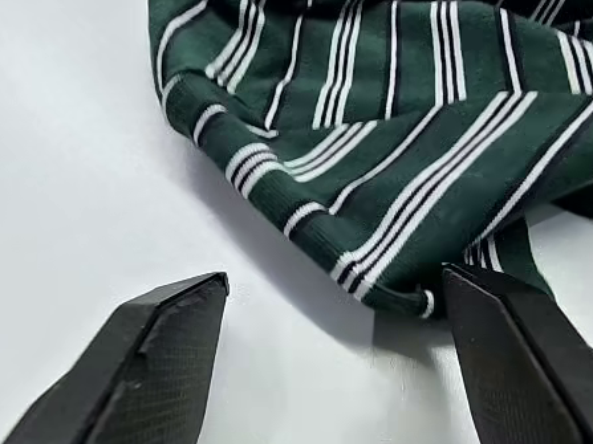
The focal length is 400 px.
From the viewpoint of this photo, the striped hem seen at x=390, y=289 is 10 cm away.
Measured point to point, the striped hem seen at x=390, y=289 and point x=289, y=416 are 4 cm apart.
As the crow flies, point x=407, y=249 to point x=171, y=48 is 11 cm.
